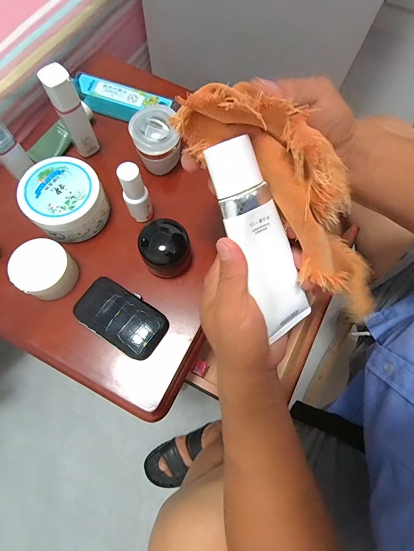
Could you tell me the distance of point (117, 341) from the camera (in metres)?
0.357

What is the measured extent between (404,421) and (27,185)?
480mm

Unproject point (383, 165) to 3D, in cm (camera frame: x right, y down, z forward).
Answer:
(16.0, -10.0, 28.2)

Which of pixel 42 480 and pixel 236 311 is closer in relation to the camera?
pixel 236 311

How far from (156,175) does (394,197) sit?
0.305 meters

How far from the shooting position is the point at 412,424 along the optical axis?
0.941ft

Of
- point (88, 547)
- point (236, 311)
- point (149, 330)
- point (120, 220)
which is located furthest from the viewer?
point (88, 547)

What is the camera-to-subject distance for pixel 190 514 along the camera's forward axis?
31.4 cm

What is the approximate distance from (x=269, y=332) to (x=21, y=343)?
0.295 metres

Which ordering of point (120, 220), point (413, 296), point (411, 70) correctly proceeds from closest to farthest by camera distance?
point (120, 220) < point (413, 296) < point (411, 70)

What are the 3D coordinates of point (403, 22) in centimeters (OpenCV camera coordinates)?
(76.8, -99.3, 121.4)

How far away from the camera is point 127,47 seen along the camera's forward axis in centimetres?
63.4

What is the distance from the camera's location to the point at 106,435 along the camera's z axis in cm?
78.4

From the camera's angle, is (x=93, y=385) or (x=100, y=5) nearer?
(x=93, y=385)

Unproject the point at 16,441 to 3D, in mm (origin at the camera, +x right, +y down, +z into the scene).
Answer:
(-466, 409, 760)

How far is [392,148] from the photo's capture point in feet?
0.916

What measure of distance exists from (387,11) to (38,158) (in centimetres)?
149.1

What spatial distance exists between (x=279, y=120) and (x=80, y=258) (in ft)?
0.979

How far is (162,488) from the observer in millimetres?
740

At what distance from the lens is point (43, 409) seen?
78.0cm

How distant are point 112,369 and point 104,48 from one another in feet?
1.956

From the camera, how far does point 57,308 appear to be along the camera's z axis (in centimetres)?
38.1
